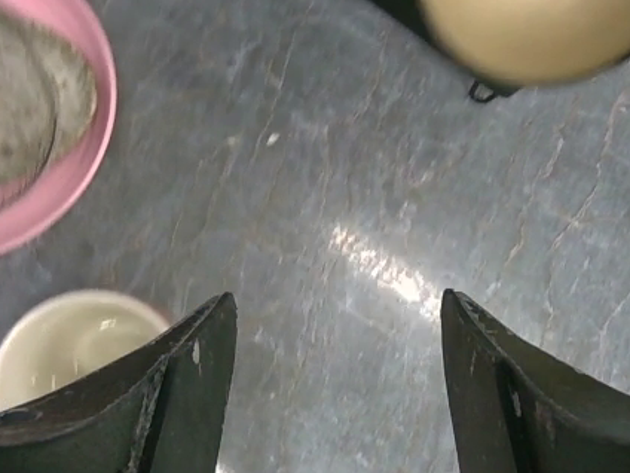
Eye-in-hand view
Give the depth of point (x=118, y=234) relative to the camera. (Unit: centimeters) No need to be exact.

37 cm

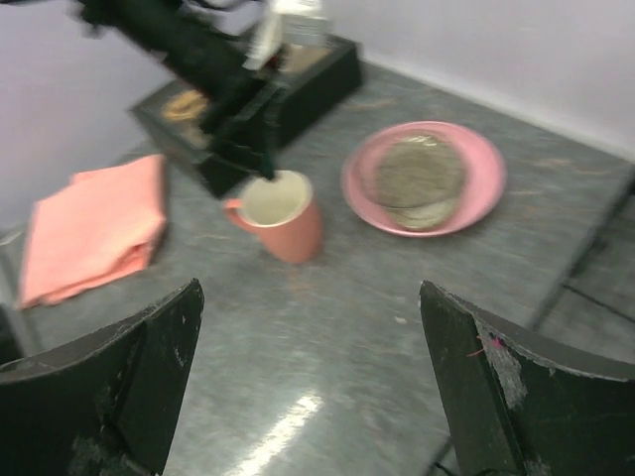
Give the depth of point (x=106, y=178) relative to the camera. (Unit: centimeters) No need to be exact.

67 cm

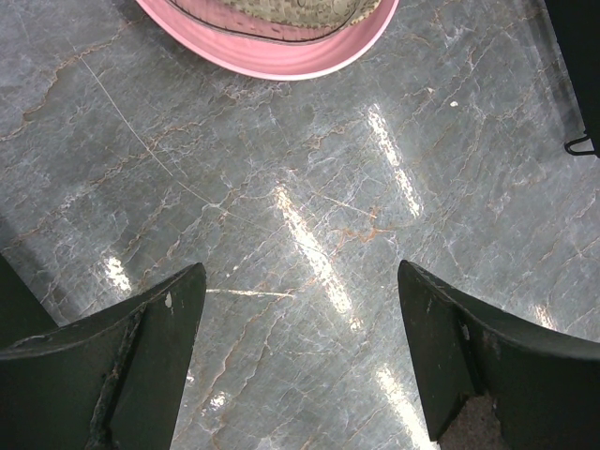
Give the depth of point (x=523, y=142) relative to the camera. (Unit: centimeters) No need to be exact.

35 cm

